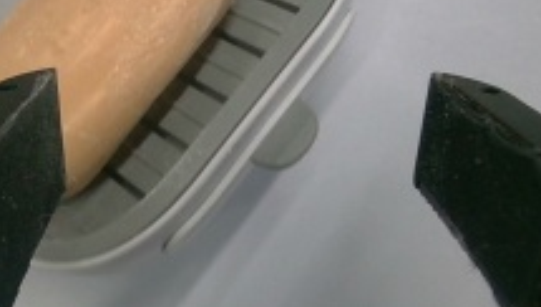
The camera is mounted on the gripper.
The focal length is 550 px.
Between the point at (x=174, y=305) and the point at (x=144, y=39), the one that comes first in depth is the point at (x=144, y=39).
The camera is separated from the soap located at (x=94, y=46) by 0.147m.
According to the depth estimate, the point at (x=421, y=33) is 0.207m from the camera.
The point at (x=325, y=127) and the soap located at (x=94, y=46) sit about 0.086m from each other.
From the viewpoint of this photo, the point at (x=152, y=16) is 0.151m away.
